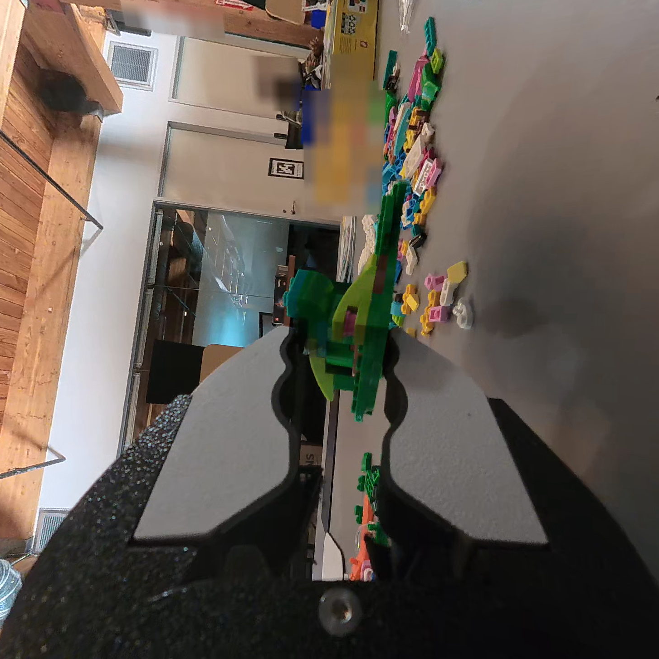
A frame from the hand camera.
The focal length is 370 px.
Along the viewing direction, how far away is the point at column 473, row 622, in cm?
approx. 4.5 cm
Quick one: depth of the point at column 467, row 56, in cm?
approx. 20.9 cm
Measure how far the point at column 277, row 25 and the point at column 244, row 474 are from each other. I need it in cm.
approx. 408.1 cm
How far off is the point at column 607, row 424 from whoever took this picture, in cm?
approx. 8.8 cm
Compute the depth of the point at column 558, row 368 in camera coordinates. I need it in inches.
approx. 4.2 in
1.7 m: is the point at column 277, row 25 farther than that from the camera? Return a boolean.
true
